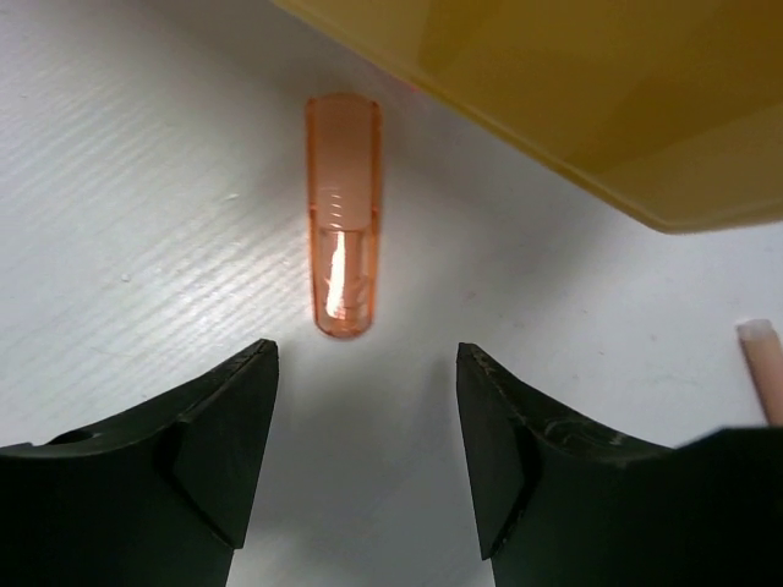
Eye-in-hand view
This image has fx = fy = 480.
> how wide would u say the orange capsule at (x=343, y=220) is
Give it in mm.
I'd put it at 26 mm.
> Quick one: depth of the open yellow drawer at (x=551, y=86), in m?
It's 0.075 m away.
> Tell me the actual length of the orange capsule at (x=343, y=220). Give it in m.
Approximately 0.088 m.
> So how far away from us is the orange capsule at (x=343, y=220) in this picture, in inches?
The camera is 6.6 in from the orange capsule at (x=343, y=220).
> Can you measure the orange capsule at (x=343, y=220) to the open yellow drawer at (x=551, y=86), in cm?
Roughly 10.2 cm in a straight line.
